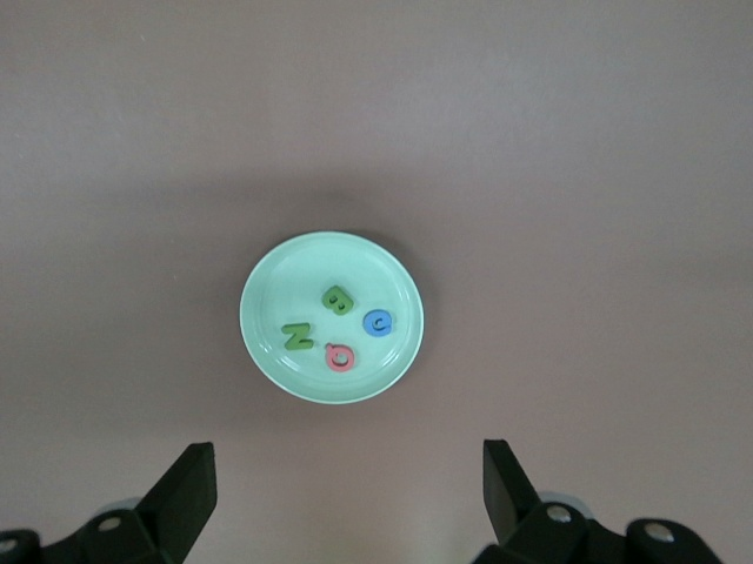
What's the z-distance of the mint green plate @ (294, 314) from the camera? In camera coordinates, the mint green plate @ (294, 314) has a depth of 0.513 m.
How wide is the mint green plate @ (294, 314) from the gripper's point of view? The estimated width of the mint green plate @ (294, 314) is 0.197 m.
